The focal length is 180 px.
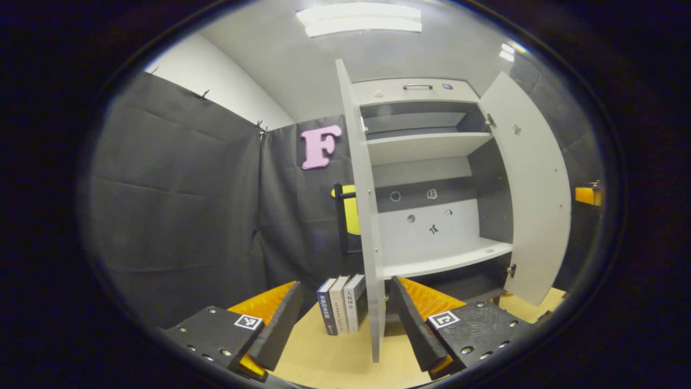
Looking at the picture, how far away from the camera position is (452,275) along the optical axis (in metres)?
0.524

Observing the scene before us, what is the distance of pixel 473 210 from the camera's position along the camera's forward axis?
56.2cm

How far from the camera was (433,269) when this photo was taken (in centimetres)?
38.9

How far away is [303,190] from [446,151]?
0.720 m

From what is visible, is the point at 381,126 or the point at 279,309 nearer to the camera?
the point at 279,309

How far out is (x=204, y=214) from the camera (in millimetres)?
669

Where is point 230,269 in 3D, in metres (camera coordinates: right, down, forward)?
(-0.645, 0.468, 0.746)

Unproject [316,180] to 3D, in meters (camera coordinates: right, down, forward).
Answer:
(-0.149, -0.096, 0.899)

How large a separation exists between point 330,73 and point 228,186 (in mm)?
1702

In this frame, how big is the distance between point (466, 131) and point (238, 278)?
1.413 metres

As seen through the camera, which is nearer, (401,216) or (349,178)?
(401,216)

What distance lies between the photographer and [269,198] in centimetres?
94.6

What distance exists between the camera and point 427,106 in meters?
0.441

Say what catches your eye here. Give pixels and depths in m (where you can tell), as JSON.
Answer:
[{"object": "wooden floor", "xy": [334, 356]}, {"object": "shoe cabinet", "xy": [426, 178], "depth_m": 0.614}]

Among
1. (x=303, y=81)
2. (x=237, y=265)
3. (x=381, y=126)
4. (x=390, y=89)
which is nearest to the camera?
(x=390, y=89)

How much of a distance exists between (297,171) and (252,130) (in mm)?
555

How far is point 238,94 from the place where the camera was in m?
1.194

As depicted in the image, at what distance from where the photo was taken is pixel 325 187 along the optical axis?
0.887 metres
